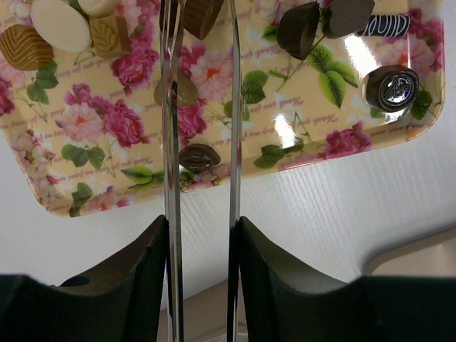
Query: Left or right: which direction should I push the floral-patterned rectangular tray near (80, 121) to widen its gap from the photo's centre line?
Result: left
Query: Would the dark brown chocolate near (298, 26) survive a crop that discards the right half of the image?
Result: no
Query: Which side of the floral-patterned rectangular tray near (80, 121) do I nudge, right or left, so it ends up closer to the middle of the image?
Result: left
